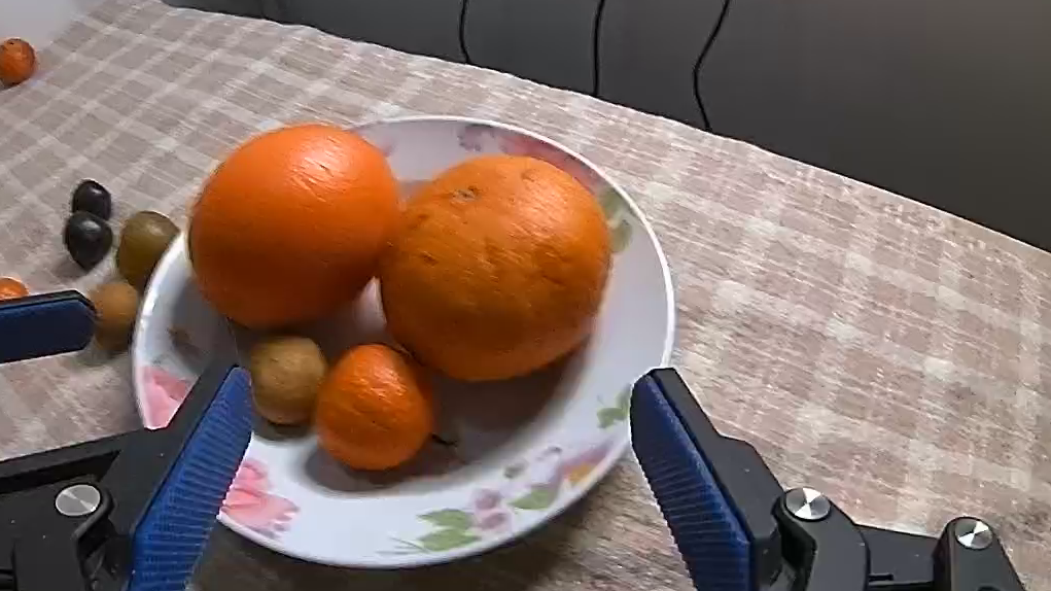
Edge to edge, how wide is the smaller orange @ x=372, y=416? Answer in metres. I'd put it at 0.033 m.
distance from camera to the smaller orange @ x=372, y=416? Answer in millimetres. Maybe 166 mm.
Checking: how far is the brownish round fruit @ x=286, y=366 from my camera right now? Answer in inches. It's 7.4 in away.
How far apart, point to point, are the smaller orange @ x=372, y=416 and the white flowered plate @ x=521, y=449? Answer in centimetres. Around 4.4 cm.
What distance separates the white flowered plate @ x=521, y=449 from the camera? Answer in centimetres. Somewhere near 17.3 cm.
